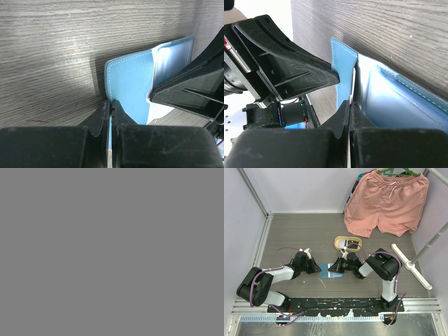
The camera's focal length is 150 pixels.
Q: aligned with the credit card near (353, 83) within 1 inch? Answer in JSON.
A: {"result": true}
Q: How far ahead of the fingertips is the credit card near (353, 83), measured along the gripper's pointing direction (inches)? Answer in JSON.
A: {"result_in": 0.6}
